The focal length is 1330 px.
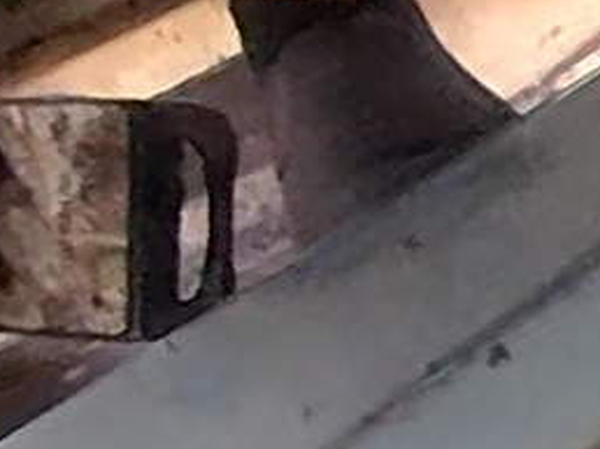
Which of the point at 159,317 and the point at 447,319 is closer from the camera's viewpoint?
the point at 447,319

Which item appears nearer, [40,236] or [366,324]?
[366,324]

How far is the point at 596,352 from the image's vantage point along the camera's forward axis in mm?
278

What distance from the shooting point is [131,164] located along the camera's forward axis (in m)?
0.39

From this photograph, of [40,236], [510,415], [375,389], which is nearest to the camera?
[510,415]

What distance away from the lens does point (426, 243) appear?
13.58 inches

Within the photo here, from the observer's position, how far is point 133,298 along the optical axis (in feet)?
1.30

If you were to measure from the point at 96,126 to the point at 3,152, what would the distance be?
1.25 inches

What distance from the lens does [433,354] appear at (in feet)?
1.04

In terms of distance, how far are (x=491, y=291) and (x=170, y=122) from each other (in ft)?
0.39

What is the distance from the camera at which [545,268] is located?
34.0cm

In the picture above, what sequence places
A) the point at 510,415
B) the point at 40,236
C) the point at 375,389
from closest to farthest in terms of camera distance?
the point at 510,415 < the point at 375,389 < the point at 40,236

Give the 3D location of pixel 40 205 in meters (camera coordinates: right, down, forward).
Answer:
(-0.078, -0.005, 0.403)

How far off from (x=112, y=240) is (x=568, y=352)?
0.17m

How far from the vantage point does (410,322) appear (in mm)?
324

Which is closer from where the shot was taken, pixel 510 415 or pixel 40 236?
pixel 510 415

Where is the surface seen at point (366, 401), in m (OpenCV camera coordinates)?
(0.016, 0.041, 0.310)

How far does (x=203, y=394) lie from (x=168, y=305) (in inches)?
3.99

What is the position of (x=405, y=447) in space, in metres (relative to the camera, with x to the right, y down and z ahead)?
(0.021, 0.044, 0.261)

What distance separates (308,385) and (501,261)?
0.209 feet

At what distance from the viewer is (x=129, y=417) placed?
30.5cm

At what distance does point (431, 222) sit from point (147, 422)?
0.10 meters

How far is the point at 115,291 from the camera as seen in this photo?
397mm
